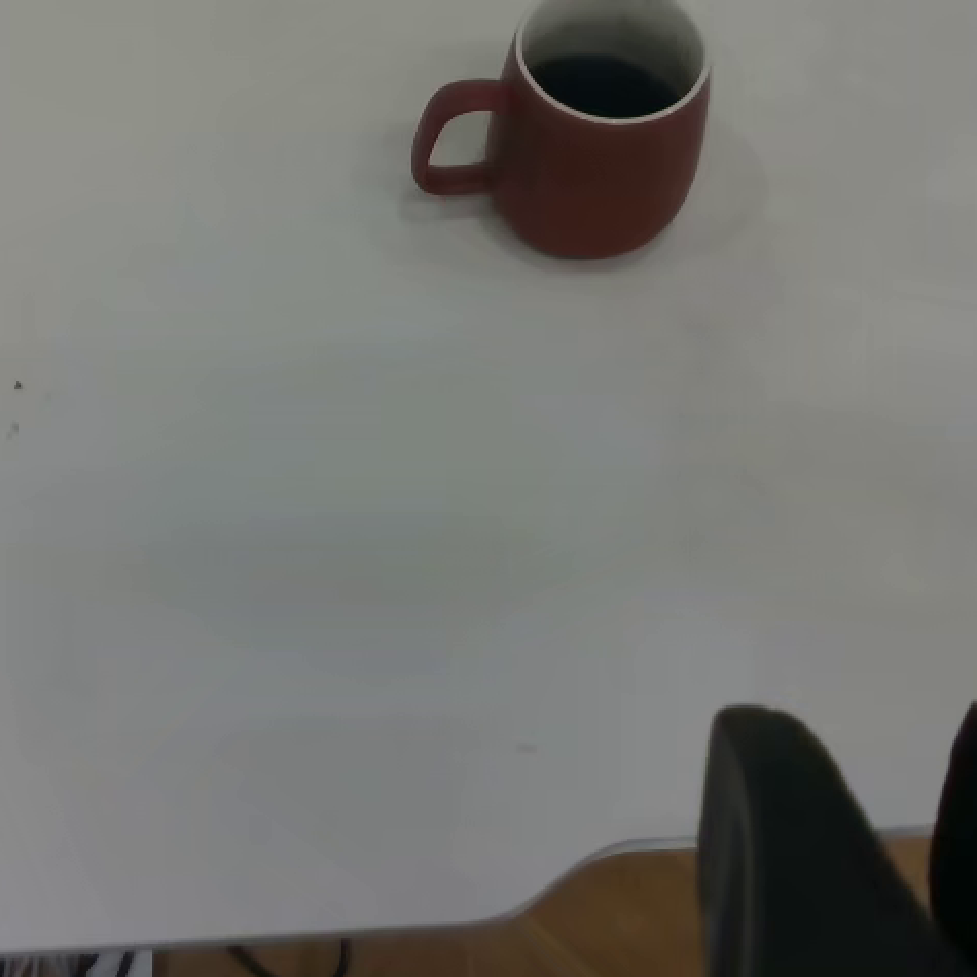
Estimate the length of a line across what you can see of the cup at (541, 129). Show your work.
True size ≈ 12.0 cm
Opposite edges: (418, 129), (704, 129)
Size in the image = 704 − 418 = 286 px
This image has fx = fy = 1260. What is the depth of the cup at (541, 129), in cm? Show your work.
Depth = focal length × true size ÷ size in the image = 1260 × 12.0 ÷ 286 = 52.9 cm
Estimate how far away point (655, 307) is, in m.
0.57
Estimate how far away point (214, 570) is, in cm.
51.5
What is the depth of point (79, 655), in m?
0.50
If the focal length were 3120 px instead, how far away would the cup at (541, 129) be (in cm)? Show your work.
Depth = focal length × true size ÷ size in the image = 3120 × 12.0 ÷ 286 = 130.9 cm
